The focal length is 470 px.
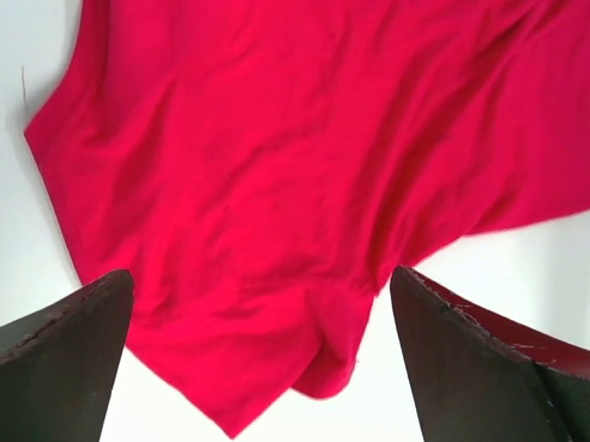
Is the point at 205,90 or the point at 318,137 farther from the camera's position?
the point at 318,137

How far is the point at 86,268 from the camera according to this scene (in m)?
0.29

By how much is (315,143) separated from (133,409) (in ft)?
0.76

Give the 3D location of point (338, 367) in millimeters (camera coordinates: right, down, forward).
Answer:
(33, 113, 364)

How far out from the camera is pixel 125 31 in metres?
0.26

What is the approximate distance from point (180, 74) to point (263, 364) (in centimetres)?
21.3

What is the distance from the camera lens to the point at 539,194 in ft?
1.39

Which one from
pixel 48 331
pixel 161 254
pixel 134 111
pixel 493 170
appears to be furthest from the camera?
pixel 493 170

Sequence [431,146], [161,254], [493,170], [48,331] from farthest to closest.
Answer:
[493,170] > [431,146] > [161,254] > [48,331]

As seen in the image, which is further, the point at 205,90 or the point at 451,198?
the point at 451,198

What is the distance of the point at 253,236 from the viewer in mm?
331

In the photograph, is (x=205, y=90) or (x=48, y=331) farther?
(x=205, y=90)

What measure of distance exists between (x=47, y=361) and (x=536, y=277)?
456mm

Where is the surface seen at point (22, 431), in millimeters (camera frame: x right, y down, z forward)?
(-48, 37, 79)

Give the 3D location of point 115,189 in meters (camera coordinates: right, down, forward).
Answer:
(-0.111, -0.019, 0.284)

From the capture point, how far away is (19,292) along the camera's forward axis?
0.928 feet

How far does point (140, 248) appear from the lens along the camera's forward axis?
294 mm

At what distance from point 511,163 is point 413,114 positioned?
11.1cm

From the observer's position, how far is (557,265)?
0.46 metres

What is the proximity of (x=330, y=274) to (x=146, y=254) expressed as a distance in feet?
0.45

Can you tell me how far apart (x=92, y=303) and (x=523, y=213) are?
1.309 feet

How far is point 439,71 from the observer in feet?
1.18

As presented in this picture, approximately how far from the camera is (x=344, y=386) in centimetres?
37.1
